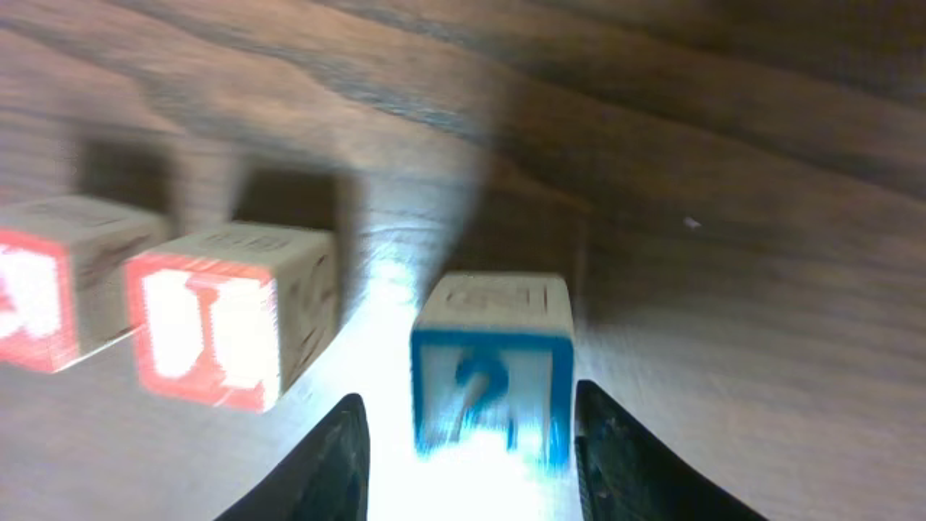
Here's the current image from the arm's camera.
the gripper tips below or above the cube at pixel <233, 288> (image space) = below
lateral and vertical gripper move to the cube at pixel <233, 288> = left: 4.1 centimetres, up: 3.0 centimetres
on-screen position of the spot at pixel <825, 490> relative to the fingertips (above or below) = below
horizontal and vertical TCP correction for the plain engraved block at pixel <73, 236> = left: 7.9 centimetres, up: 3.5 centimetres
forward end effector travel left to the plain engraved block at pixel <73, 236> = 1.7 centimetres
